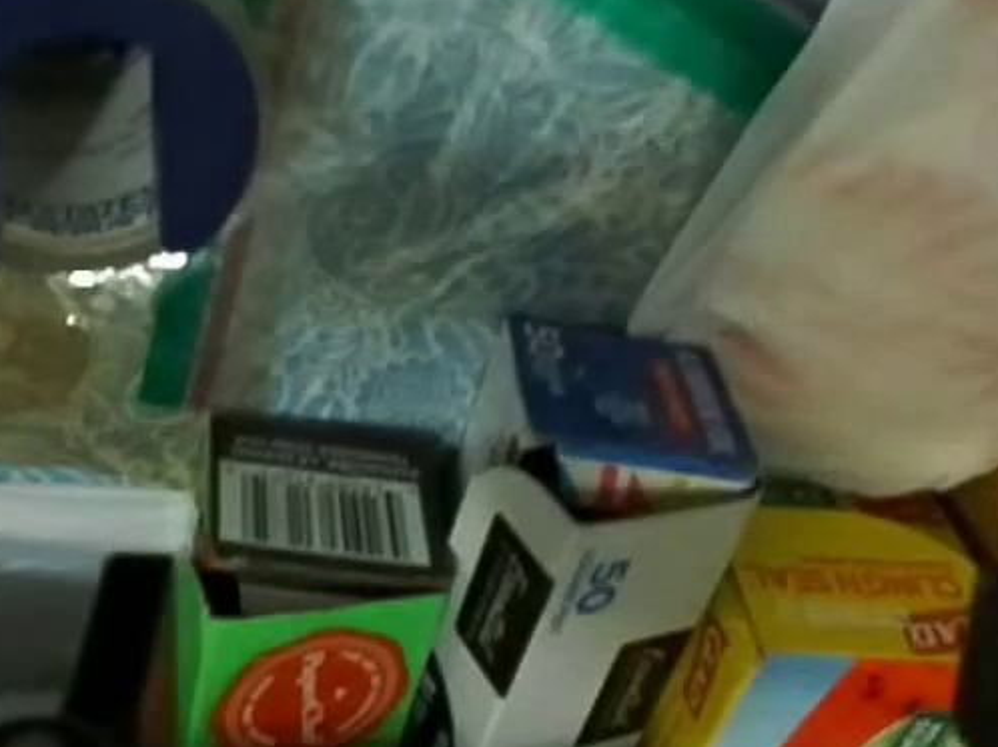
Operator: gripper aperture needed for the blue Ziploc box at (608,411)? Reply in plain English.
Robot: Somewhere near 5.0 centimetres.
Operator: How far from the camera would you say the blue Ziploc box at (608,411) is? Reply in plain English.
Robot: Roughly 26.3 centimetres from the viewpoint.
